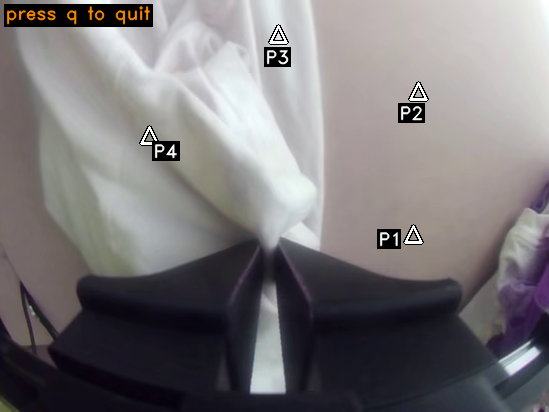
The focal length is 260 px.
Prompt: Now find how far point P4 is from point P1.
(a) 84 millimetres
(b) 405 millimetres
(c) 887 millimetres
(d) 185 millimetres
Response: d

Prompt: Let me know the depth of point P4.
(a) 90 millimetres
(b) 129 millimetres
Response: b

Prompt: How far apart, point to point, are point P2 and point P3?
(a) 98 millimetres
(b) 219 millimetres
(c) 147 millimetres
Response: a

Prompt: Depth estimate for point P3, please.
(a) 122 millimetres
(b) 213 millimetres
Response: a

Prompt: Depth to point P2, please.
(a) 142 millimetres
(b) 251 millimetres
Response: a

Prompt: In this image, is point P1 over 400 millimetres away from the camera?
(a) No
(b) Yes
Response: a

